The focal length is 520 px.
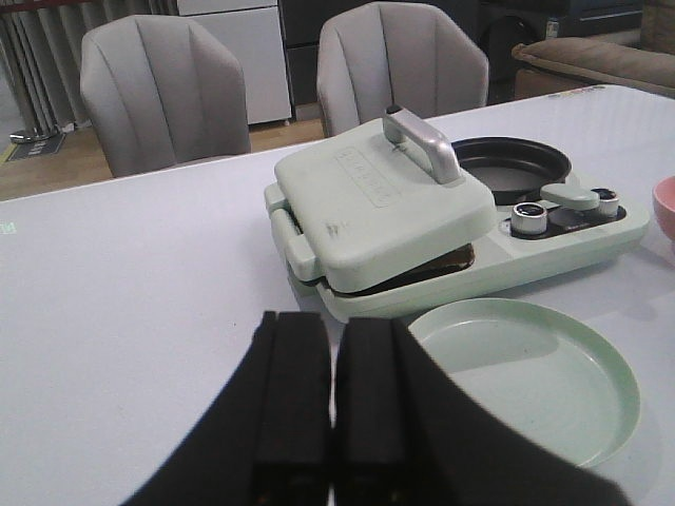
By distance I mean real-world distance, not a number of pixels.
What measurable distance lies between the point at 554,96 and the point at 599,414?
84.9 centimetres

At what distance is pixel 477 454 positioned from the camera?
0.07 meters

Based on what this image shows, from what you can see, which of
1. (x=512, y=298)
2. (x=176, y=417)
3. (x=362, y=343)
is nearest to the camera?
(x=362, y=343)

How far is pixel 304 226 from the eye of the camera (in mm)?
499

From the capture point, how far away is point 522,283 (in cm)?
49.9

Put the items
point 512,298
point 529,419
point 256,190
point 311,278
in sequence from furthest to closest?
point 256,190
point 512,298
point 311,278
point 529,419

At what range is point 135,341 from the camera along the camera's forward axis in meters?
0.51

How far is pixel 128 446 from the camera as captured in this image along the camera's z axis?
1.322ft

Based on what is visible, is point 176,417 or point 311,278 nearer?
point 176,417

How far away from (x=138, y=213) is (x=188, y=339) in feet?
1.06

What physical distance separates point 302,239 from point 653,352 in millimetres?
321

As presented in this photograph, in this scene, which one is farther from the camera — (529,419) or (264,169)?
(264,169)

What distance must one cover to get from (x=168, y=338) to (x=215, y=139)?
1332 mm

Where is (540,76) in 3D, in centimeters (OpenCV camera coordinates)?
(70.6, -53.6, 182.1)

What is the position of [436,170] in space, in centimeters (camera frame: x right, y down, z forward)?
(9.0, -5.5, 47.6)

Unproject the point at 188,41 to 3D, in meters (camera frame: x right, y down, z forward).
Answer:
(-0.475, -0.595, 1.649)

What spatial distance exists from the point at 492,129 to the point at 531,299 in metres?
0.51

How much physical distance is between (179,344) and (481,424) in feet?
1.54

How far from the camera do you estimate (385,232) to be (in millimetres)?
444

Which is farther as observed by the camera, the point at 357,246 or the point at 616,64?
the point at 616,64

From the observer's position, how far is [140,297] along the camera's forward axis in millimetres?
577

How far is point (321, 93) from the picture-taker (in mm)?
1331

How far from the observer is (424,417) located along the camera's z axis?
0.08 m
